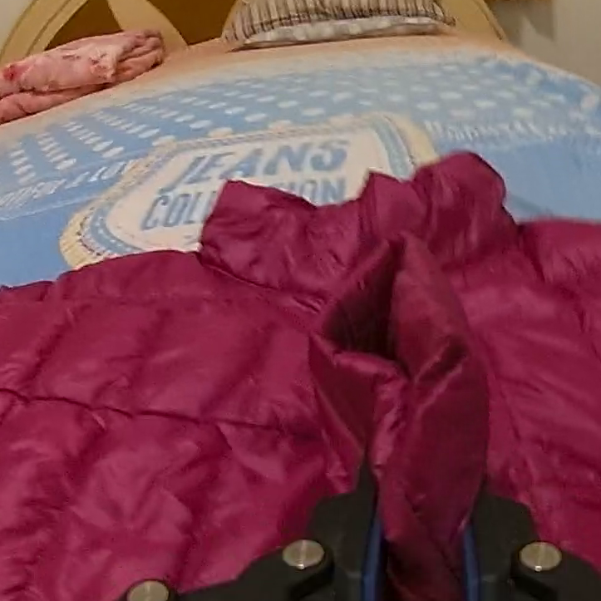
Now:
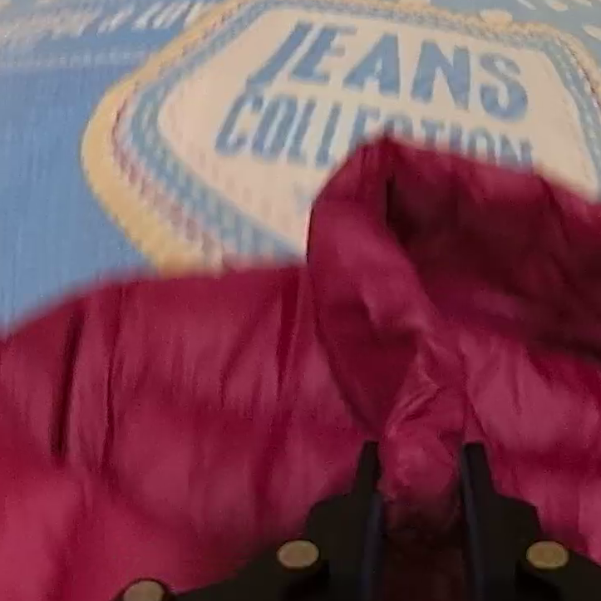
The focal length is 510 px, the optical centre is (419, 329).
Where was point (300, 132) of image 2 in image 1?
[191, 208]
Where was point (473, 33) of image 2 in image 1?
[319, 133]
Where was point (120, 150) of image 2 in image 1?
[83, 241]
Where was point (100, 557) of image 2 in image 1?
[43, 358]
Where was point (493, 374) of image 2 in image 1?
[272, 263]
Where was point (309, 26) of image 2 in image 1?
[203, 157]
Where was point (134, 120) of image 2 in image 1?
[91, 226]
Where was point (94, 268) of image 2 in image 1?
hidden
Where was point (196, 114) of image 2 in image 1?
[129, 215]
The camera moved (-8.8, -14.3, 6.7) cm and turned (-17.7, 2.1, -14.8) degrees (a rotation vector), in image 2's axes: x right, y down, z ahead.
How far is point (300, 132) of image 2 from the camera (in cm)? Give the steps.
In image 1: (191, 208)
Lens distortion: too large to triangulate
Depth ≈ 23.9 cm
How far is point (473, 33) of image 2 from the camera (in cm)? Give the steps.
In image 1: (319, 133)
Lens distortion: too large to triangulate
Depth ≈ 33.6 cm
